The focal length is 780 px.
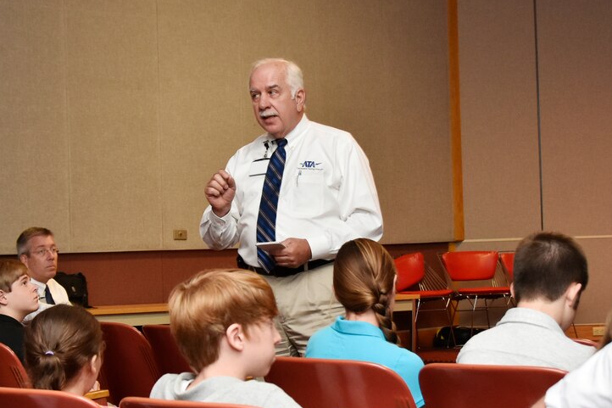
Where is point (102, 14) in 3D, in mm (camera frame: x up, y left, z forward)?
(1542, 1663, 6326)

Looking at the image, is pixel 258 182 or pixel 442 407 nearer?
pixel 442 407

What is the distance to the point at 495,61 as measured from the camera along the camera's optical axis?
8.13 metres

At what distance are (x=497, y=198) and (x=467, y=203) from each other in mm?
305

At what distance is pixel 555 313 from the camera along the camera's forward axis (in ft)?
7.30

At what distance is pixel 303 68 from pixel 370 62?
78 cm

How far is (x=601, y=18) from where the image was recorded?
8.19 metres

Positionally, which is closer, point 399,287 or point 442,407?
point 442,407

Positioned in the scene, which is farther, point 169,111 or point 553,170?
point 553,170

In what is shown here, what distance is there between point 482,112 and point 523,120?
1.41 feet

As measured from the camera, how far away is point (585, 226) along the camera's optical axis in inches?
318

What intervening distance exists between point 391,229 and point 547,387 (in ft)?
19.6

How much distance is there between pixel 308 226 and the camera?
311 centimetres

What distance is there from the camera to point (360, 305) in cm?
250

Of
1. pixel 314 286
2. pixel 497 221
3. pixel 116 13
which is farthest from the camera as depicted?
pixel 497 221

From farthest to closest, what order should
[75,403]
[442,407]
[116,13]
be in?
[116,13], [442,407], [75,403]

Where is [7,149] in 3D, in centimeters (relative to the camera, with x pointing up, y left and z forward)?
(41, 227, 587)

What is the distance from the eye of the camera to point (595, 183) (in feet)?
26.6

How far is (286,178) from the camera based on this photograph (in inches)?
125

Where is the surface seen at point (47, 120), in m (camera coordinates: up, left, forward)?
(0.66, 2.02, 6.04)

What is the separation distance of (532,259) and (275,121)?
1.31 meters

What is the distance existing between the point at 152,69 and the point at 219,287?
16.7ft

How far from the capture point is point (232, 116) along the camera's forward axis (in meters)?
6.88
